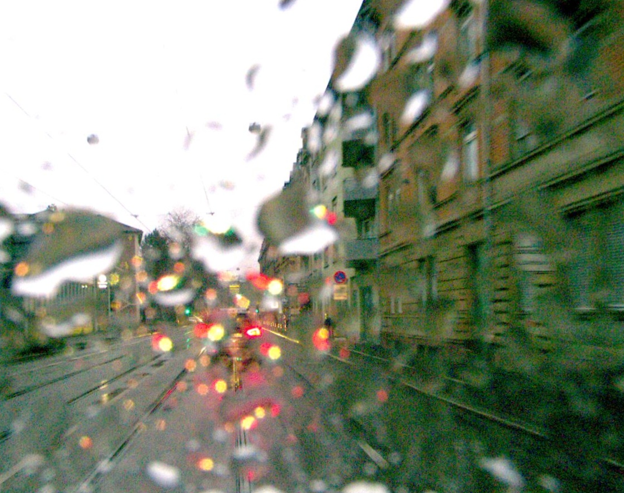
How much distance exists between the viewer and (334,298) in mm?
24408

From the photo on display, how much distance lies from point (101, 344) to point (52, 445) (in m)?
26.1

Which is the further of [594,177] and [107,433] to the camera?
[594,177]

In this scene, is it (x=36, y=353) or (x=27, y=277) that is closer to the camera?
(x=36, y=353)

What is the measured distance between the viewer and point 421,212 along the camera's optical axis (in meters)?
20.1

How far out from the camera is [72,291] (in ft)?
137

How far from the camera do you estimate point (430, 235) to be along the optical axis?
19.3m

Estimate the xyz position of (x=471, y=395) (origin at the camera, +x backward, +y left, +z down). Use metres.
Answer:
(-9.60, -2.66, 2.58)

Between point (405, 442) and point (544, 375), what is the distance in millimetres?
6953

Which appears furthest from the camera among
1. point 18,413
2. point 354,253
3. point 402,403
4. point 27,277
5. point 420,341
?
point 27,277

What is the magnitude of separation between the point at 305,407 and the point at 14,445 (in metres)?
4.58

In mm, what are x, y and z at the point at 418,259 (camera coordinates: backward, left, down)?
(-20703, -3667, 578)

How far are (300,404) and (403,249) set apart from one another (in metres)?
13.6

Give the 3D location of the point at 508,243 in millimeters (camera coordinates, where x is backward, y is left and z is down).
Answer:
(-9687, -3145, 14)

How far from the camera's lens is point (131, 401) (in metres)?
9.16

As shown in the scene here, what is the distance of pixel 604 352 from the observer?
10.8 meters

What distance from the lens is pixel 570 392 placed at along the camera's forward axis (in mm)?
9245

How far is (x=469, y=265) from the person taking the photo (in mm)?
9742

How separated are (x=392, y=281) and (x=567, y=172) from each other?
12.7 metres

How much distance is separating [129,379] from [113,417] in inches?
206

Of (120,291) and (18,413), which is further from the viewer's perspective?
(120,291)

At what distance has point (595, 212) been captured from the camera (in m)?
11.2

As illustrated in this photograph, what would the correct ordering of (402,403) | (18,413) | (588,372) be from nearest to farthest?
1. (18,413)
2. (402,403)
3. (588,372)
